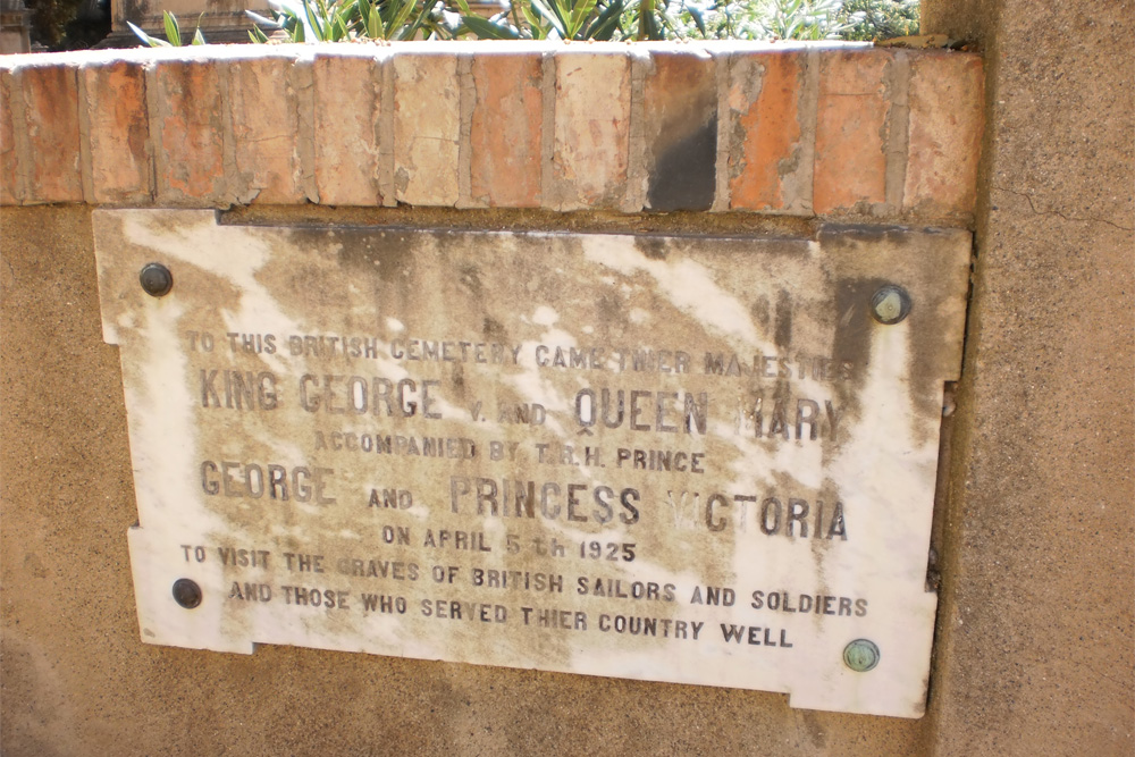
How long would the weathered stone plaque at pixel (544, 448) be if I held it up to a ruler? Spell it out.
Sixty-seven centimetres
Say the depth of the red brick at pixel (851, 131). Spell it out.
Ninety centimetres
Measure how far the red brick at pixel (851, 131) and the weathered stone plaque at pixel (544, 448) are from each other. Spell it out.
Thirty-five centimetres
